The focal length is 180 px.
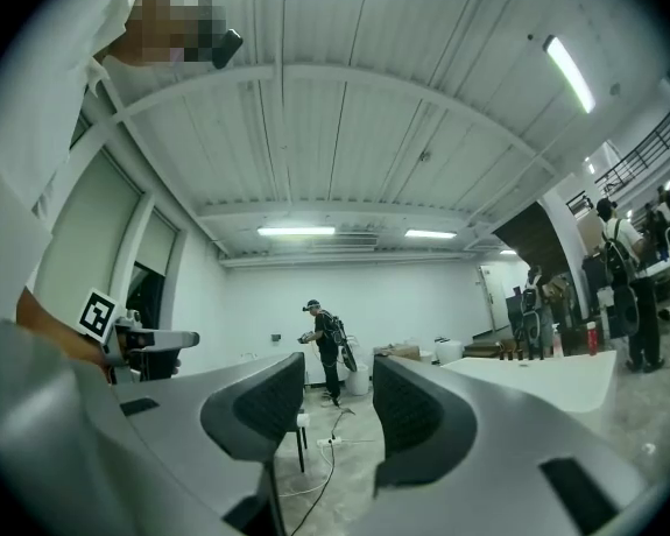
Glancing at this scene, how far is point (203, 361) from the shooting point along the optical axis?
233.2 cm

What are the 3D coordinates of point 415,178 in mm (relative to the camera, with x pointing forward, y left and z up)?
(2172, -1116, 1248)

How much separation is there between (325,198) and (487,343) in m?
4.692

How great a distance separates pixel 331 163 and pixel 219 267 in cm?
296.5

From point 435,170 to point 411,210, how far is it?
773 mm

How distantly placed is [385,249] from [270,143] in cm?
331.9

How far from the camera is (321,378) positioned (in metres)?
3.193

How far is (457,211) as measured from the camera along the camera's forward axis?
286.4 cm

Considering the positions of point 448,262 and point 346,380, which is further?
point 448,262

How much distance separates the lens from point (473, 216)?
2.871 meters

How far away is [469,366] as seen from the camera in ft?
4.187

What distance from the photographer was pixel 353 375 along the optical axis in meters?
2.632

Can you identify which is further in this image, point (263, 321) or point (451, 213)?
point (263, 321)

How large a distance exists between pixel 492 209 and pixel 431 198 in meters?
1.653

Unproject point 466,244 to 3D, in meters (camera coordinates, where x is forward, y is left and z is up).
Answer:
(4.025, -3.517, 0.637)

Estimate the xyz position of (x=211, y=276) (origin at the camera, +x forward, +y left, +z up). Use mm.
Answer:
(2956, 2320, -168)

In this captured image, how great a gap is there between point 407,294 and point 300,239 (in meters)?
2.746

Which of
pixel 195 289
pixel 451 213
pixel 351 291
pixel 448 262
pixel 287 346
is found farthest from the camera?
pixel 448 262

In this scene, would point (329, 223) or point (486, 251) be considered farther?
point (486, 251)

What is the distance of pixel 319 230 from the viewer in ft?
8.723

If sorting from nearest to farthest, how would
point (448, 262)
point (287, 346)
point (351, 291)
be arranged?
point (287, 346), point (351, 291), point (448, 262)

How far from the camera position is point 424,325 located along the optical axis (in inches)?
149.15

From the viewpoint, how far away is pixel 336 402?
2221 millimetres
